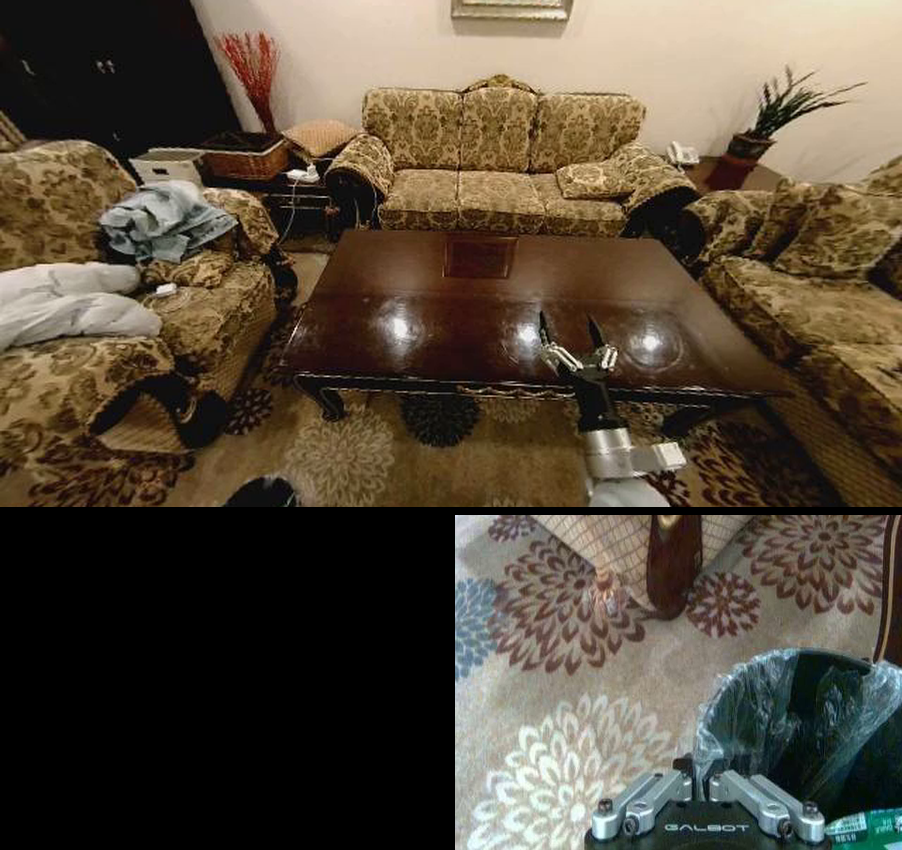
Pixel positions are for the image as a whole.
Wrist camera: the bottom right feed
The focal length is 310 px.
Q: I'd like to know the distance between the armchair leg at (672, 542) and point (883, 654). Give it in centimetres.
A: approx. 52 cm
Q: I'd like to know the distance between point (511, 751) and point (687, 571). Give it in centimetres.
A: approx. 58 cm
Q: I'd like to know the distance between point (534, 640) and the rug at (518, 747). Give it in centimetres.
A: approx. 28 cm
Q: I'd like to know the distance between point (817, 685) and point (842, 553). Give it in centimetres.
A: approx. 90 cm
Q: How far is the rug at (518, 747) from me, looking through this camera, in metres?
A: approx. 0.76 m
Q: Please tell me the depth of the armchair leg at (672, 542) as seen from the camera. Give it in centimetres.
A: approx. 76 cm
